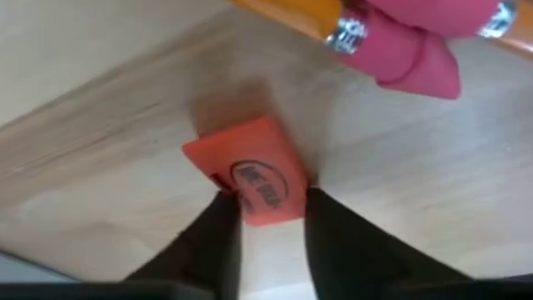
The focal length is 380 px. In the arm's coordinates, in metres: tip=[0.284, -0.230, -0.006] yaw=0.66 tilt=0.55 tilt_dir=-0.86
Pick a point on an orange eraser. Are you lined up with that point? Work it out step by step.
Orange eraser: at (248, 172)
Where the gripper would land: (273, 205)
Error right in the picture ≈ -0.007 m
Error up in the picture ≈ 0.022 m
Picture right, in the arm's axes = (cos(yaw), sin(yaw)) = (cos(0.66), sin(0.66)) = (0.790, 0.613)
Picture up, in the arm's axes = (-sin(yaw), cos(yaw)) = (-0.613, 0.790)
Move = error right × picture right + error up × picture up = -0.007 × (0.790, 0.613) + 0.022 × (-0.613, 0.790) = (-0.019, 0.013) m
Goal = tip + move = (0.284, -0.230) + (-0.019, 0.013) = (0.265, -0.217) m
Length of the move = √((-0.019)² + 0.013²) = 0.023 m
Lined up (within 0.02 m)? 0.023 ≥ 0.02, so no
